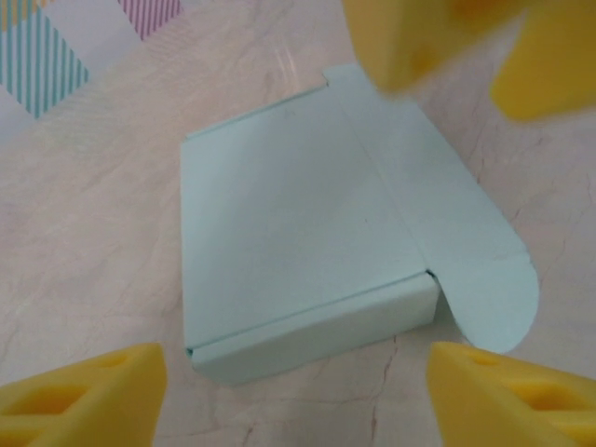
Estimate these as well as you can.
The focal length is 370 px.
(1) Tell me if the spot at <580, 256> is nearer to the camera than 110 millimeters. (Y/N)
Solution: N
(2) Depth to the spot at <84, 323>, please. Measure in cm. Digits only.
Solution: 22
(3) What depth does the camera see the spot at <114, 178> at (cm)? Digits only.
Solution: 31
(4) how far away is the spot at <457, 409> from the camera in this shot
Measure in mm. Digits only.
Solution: 78
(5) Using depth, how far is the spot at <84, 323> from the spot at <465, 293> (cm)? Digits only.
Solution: 21
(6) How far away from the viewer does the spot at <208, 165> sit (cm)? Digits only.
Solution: 21
